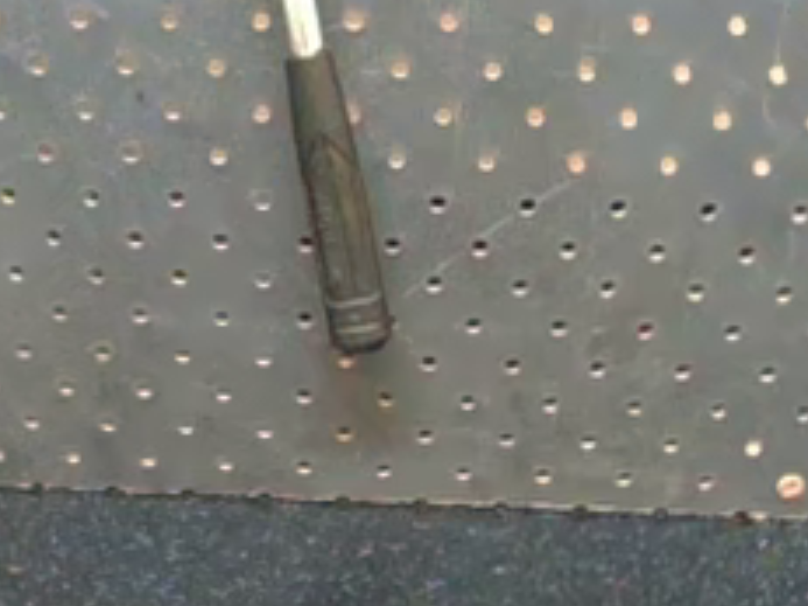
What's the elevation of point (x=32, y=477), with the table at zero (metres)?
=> ~0.000 m
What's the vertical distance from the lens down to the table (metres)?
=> ~0.229 m
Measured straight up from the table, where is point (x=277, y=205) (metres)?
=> ~0.100 m
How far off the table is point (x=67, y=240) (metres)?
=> ~0.088 m
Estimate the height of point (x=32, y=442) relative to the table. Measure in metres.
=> ~0.017 m
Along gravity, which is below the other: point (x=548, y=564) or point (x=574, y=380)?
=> point (x=548, y=564)
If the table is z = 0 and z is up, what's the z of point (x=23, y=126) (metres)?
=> ~0.123 m
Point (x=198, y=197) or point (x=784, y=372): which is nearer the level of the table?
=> point (x=784, y=372)
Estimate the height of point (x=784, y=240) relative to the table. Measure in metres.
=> ~0.093 m
